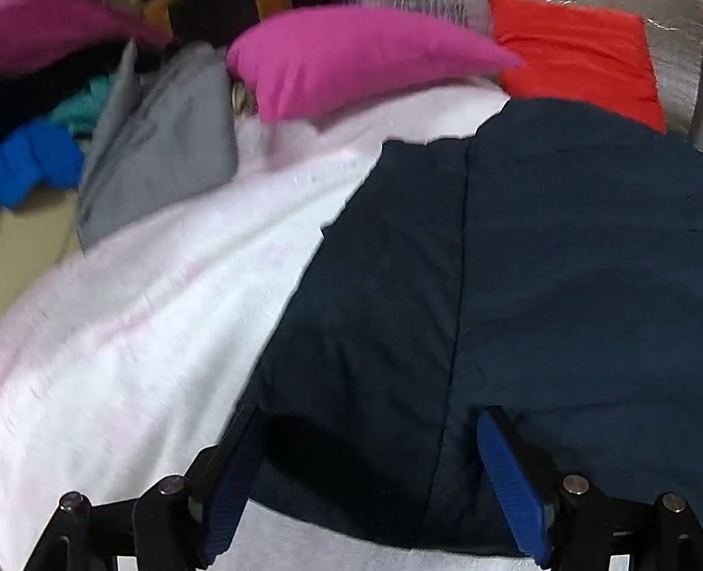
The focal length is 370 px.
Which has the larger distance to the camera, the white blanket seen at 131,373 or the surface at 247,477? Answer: The white blanket seen at 131,373.
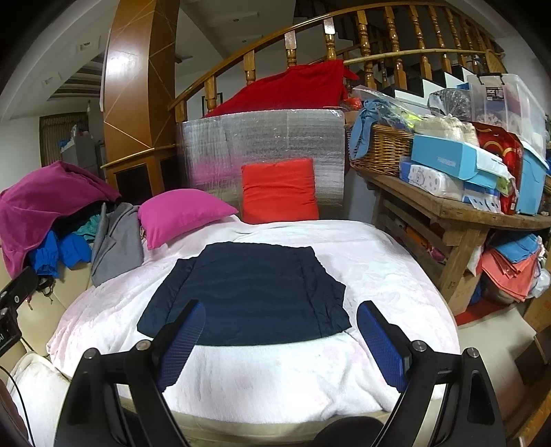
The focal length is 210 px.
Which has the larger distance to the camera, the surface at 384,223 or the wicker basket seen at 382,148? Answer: The surface at 384,223.
